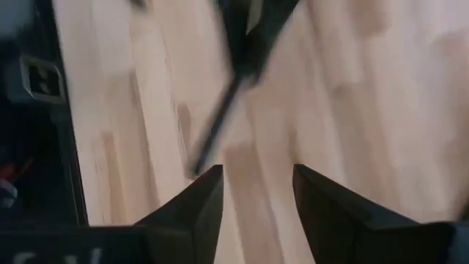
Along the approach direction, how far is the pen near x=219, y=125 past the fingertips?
16.6 cm.
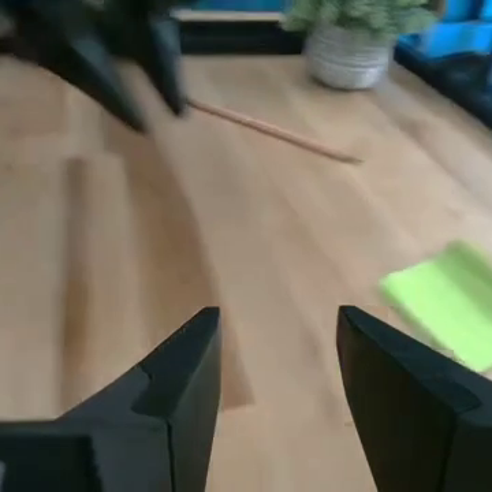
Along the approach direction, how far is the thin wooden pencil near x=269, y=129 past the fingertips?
32.0 cm.
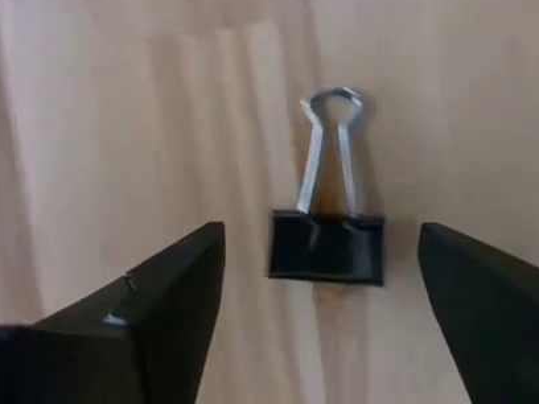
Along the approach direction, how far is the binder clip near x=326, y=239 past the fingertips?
1.9 cm.
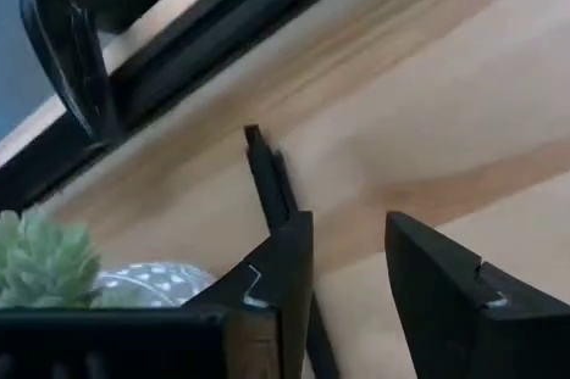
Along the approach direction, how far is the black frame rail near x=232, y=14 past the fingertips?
7.3 cm.
